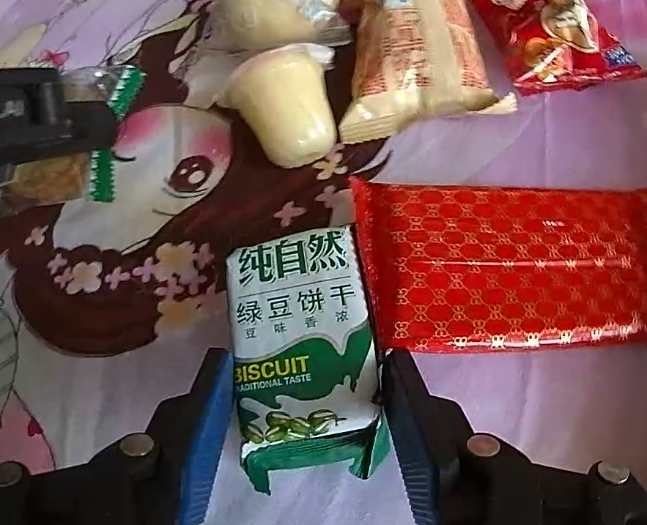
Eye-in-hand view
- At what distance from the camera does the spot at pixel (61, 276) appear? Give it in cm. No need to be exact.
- about 17 centimeters
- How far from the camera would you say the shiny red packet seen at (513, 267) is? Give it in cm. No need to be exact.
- about 13 centimeters
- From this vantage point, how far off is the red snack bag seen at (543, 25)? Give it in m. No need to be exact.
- about 0.15 meters
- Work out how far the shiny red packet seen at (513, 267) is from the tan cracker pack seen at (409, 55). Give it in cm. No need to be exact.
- about 8 centimeters
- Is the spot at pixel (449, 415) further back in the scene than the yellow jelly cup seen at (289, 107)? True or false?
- false
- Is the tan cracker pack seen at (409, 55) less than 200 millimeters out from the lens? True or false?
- true
